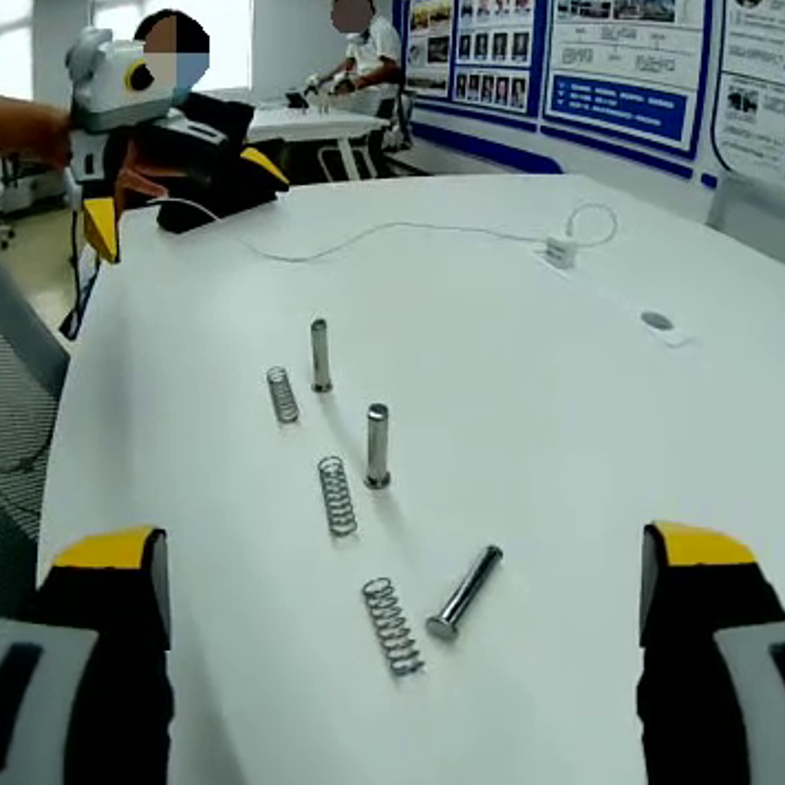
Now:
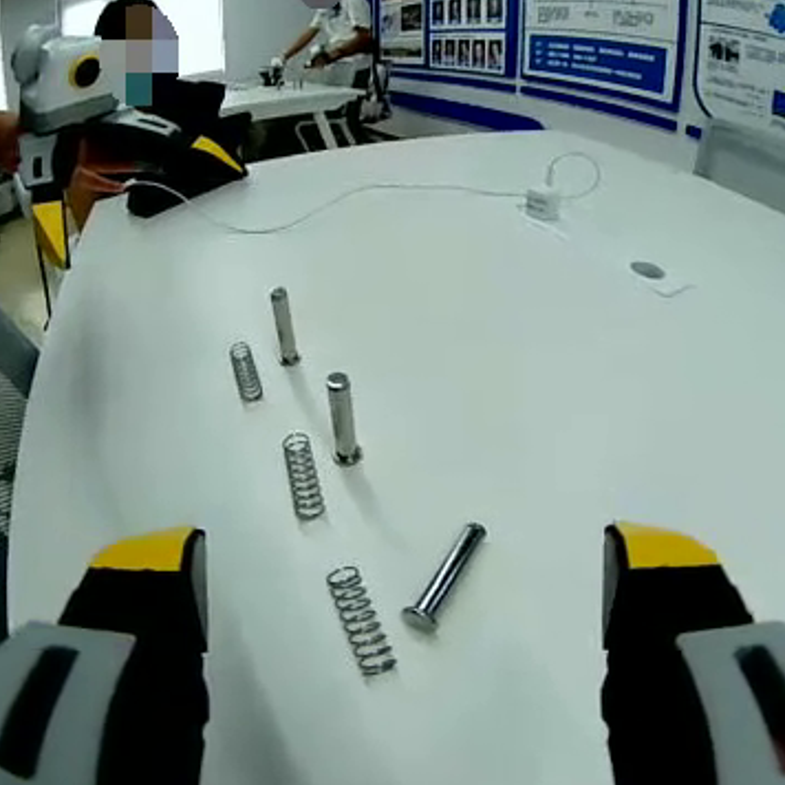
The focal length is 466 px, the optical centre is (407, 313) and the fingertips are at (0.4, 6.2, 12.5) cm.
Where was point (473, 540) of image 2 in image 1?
[492, 560]
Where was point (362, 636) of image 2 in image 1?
[394, 641]
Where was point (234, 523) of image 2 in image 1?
[271, 536]
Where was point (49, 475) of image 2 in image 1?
[81, 480]
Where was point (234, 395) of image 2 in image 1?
[271, 417]
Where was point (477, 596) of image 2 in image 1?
[494, 611]
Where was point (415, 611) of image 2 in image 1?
[439, 620]
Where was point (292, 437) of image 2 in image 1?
[327, 460]
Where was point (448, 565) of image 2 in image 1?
[469, 581]
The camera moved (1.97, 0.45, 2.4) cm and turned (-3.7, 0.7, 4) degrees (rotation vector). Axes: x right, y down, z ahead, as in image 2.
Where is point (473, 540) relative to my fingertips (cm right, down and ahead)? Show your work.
Same point in image 1: (492, 560)
Lens distortion: too large to triangulate
Depth ≈ 19.8 cm
Right of the camera ≈ 3.1 cm
Down from the camera ≈ 10.6 cm
From the fingertips = (right, down, depth) − fingertips = (3.1, 10.6, 19.8) − (0.4, 6.2, 12.5) = (2.7, 4.4, 7.3) cm
Is that point where the fingertips would close? no
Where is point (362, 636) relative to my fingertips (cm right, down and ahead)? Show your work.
Same point in image 1: (394, 641)
Lens distortion: too large to triangulate
Depth ≈ 16.4 cm
Right of the camera ≈ -1.9 cm
Down from the camera ≈ 13.8 cm
From the fingertips = (right, down, depth) − fingertips = (-1.9, 13.8, 16.4) − (0.4, 6.2, 12.5) = (-2.3, 7.6, 3.9) cm
Is that point where the fingertips would close? no
